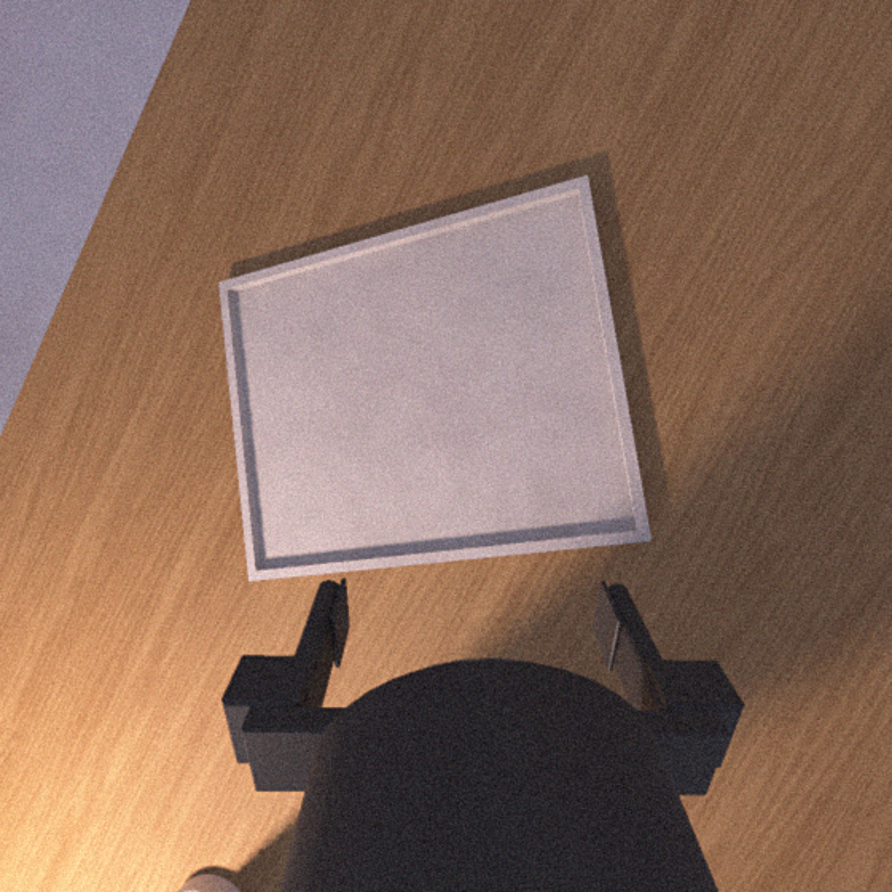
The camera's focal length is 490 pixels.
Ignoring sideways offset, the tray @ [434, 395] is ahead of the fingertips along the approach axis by 24.4 cm.
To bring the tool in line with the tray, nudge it left.
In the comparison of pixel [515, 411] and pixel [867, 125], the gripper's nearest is pixel [515, 411].
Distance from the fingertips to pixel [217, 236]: 43.7 cm.
